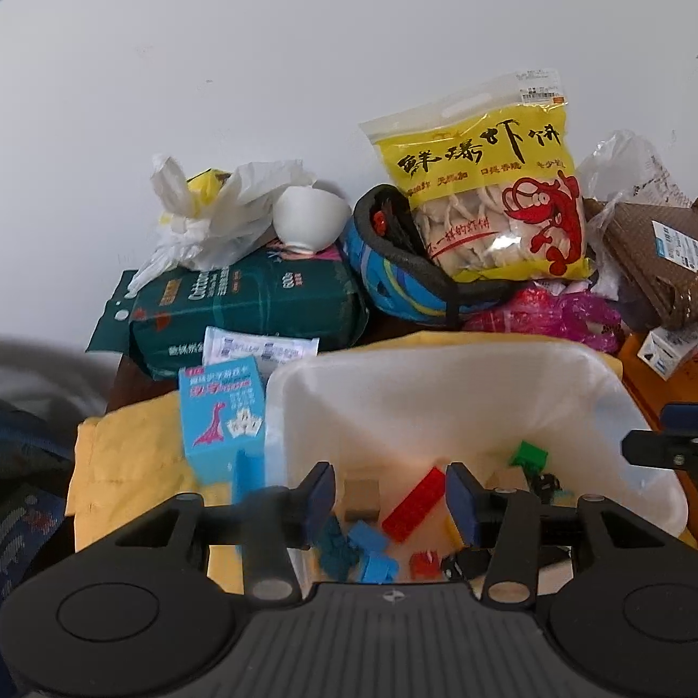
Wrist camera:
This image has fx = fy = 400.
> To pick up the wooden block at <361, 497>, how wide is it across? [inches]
It's about 1.2 in across.
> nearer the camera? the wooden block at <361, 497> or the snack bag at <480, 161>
Going with the wooden block.
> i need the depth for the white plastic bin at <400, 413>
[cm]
32.7 cm or so.
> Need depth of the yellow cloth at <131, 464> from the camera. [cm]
I'd estimate 31.0 cm.
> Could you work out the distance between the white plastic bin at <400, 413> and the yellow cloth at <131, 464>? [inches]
roughly 10.0 in
